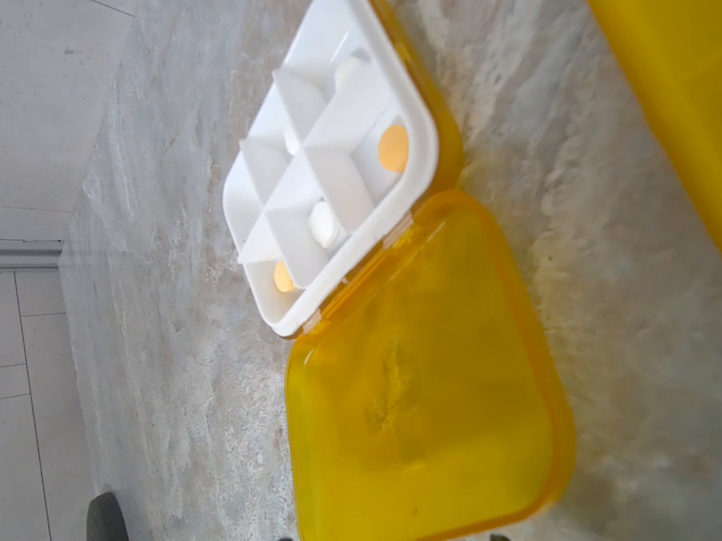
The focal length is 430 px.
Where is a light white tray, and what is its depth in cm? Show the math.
Location: (314, 113)
Edges: (256, 302), (395, 48)
Size in pixels = √((395 - 256)² + (302 - 48)²) = 290 px
True size ≈ 9.8 cm
Distance from the camera = focal length · true size / size in pixels = 430 · 9.8 / 290 = 14.5 cm
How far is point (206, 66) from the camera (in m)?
0.227
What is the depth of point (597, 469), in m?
0.098
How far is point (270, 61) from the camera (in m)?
0.183
